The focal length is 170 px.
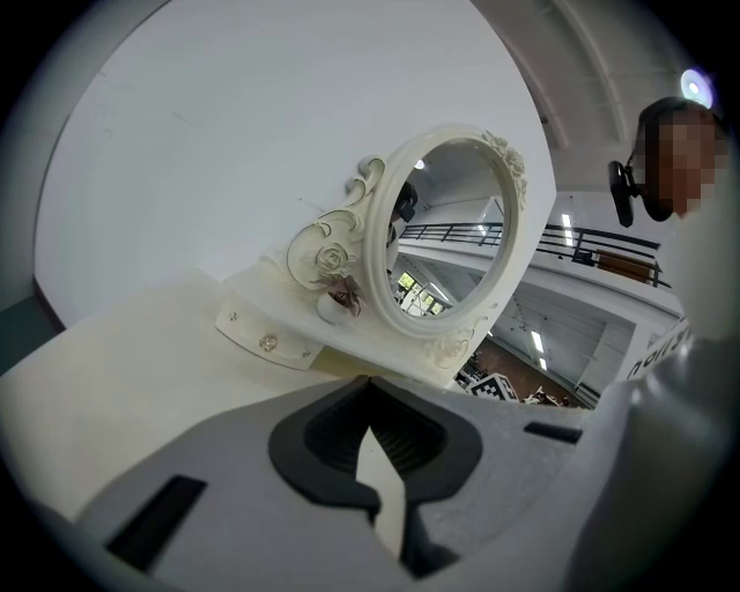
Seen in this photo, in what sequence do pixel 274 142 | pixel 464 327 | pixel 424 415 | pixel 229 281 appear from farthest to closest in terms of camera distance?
pixel 464 327, pixel 274 142, pixel 229 281, pixel 424 415

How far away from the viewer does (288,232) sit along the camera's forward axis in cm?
34.7

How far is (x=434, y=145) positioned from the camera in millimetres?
330

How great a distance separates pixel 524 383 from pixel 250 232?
809.6 centimetres

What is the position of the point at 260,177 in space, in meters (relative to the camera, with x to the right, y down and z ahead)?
(-0.229, -0.239, 0.286)

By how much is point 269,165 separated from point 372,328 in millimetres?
444

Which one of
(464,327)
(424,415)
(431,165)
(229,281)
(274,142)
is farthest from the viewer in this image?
(464,327)

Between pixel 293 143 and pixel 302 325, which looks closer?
pixel 302 325

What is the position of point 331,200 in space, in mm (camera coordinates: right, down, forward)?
(-88, -204, 354)

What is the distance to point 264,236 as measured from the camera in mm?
331

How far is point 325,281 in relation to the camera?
34.0 centimetres

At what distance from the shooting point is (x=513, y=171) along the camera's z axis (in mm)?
418

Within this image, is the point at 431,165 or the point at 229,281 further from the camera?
the point at 431,165

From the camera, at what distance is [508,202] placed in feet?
1.64

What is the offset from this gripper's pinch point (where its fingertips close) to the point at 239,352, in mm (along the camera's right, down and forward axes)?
(-209, 38, 112)

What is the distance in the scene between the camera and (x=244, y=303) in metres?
0.22

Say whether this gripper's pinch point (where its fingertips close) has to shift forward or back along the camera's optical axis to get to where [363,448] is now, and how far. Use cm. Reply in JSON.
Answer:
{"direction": "forward", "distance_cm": 10.0}

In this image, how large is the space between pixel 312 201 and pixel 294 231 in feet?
0.25

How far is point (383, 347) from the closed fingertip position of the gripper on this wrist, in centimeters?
34.3

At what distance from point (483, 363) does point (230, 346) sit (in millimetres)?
7725

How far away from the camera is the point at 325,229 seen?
331 millimetres

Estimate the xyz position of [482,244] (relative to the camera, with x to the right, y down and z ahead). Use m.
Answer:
(2.338, -1.014, 3.230)

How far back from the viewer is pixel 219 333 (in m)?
0.22

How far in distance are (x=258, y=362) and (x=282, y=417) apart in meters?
0.23

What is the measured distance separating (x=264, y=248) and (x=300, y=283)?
0.12 metres

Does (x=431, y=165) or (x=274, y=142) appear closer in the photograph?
(x=274, y=142)

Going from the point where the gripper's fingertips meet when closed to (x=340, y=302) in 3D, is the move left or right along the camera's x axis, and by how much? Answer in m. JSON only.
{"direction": "left", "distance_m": 0.064}
